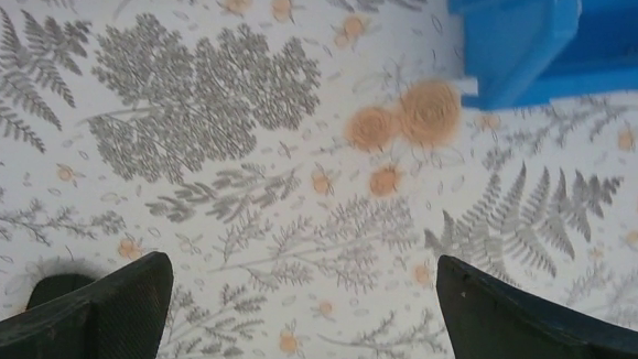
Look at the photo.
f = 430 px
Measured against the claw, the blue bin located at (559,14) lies right.
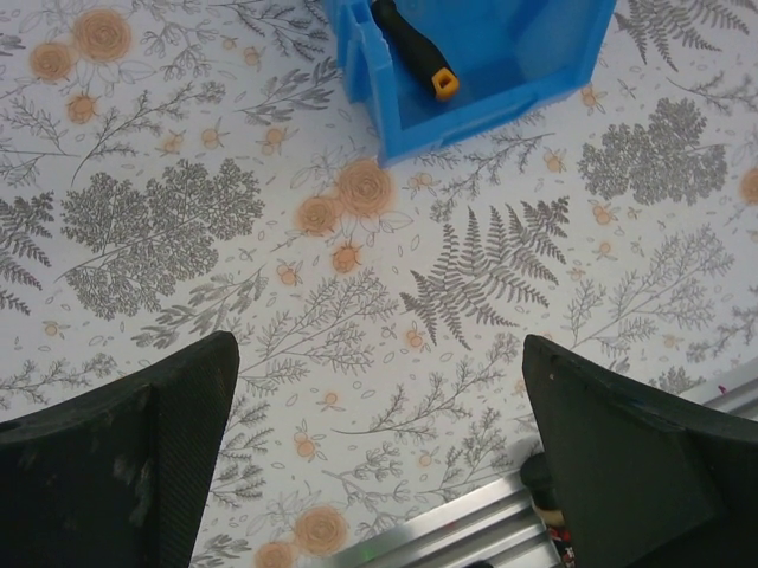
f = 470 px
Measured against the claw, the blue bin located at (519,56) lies right.
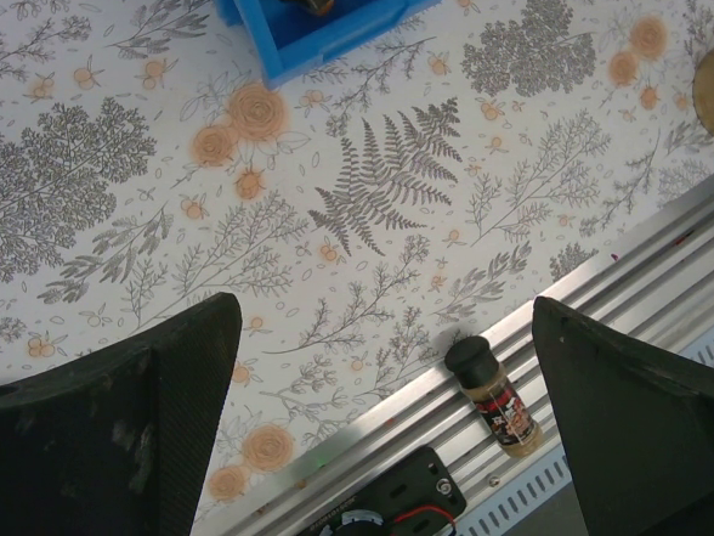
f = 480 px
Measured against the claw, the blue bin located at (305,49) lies left.
